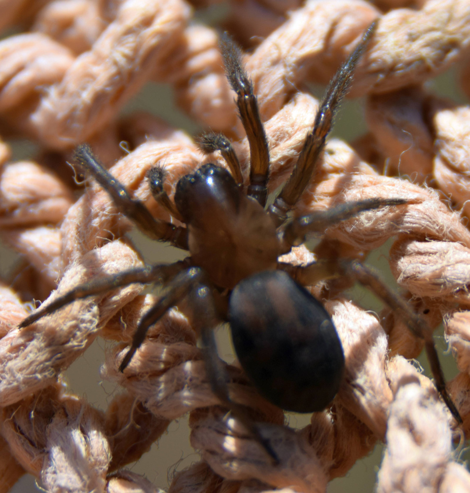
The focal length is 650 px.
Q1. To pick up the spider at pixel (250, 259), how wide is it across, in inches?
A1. 0.7 in

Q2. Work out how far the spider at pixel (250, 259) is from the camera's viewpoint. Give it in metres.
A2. 0.031 m

